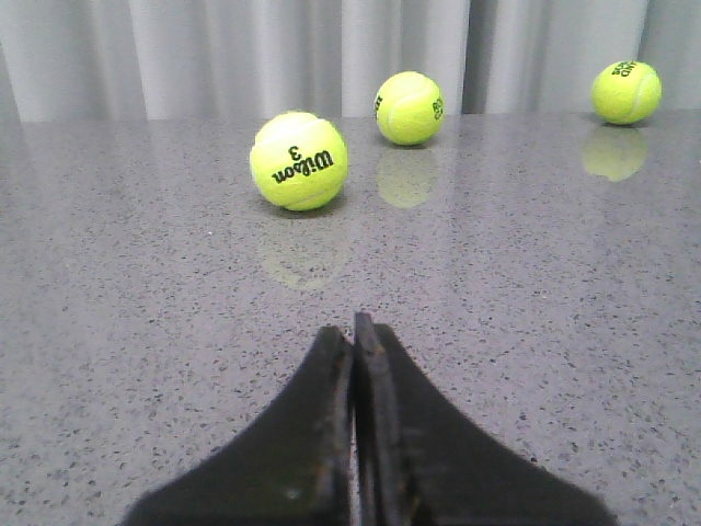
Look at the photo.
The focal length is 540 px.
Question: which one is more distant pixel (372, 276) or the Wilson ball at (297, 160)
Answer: Looks like the Wilson ball at (297, 160).

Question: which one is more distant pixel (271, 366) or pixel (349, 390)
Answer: Looks like pixel (271, 366).

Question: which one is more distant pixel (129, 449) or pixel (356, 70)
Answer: Looks like pixel (356, 70).

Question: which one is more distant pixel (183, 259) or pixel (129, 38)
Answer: Looks like pixel (129, 38).

